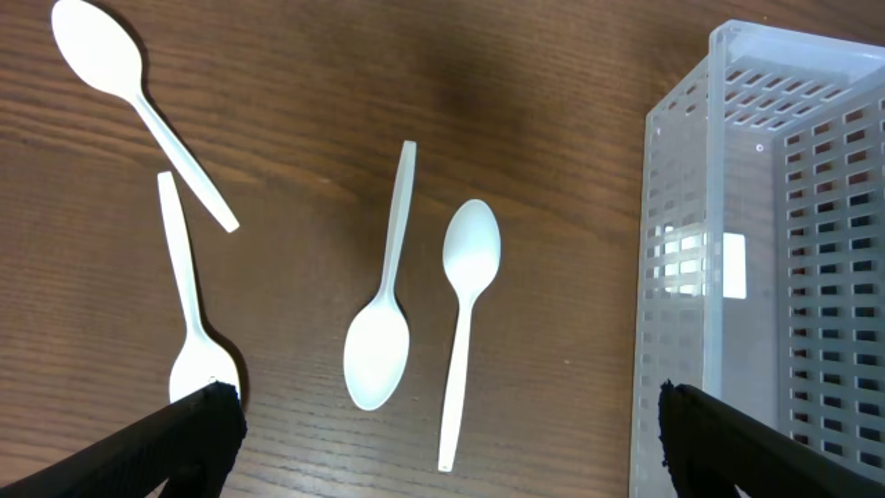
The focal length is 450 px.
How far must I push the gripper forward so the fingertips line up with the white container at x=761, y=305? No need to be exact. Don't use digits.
nineteen centimetres
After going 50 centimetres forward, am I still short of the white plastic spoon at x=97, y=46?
no
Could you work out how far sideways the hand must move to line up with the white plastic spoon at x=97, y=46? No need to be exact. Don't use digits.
left by twenty-two centimetres
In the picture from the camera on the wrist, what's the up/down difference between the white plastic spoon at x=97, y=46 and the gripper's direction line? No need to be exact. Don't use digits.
up by six centimetres
